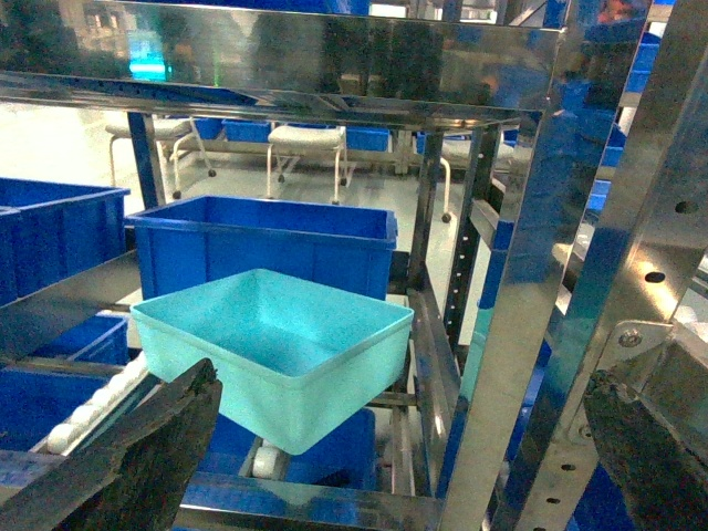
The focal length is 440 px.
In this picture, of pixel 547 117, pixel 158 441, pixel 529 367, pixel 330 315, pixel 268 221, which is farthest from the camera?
pixel 268 221

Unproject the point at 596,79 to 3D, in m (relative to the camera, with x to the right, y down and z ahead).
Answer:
(0.115, -0.097, 0.217)

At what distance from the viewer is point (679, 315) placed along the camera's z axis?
1.180 feet

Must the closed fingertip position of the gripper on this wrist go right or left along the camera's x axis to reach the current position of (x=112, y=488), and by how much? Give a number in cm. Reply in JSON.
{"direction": "left", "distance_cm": 4.5}

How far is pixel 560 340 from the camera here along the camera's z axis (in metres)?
0.352

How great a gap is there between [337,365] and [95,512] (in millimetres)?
453

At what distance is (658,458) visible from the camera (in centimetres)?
7.7

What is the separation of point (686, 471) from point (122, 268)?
107.4 cm

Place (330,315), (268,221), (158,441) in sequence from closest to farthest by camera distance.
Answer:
(158,441)
(330,315)
(268,221)

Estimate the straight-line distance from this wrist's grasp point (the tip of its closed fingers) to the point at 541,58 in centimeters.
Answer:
18.7

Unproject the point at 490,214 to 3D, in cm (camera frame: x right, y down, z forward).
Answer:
(25.2, -12.1, 86.9)

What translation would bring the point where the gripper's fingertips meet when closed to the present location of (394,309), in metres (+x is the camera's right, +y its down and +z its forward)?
(0.038, 0.026, 0.545)

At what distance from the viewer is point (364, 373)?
1.887 ft

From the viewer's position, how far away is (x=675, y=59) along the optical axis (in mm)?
241

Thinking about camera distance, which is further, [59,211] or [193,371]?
[59,211]

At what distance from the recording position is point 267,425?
0.493m

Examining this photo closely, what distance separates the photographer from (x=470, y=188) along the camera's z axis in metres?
0.984

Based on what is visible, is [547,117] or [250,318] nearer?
[547,117]

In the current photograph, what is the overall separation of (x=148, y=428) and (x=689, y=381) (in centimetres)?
35.0

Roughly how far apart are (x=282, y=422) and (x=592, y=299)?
32.9 cm

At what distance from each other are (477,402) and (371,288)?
0.517 meters

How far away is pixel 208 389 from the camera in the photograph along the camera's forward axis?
0.091 m

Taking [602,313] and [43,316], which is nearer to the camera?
[602,313]

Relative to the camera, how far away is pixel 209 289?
0.704m

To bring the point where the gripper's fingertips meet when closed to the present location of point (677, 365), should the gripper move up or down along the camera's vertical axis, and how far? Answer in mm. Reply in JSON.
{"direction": "down", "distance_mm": 41}

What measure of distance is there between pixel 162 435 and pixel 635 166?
30.0 centimetres

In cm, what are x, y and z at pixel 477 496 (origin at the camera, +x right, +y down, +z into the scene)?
(9.6, 18.3, 36.7)
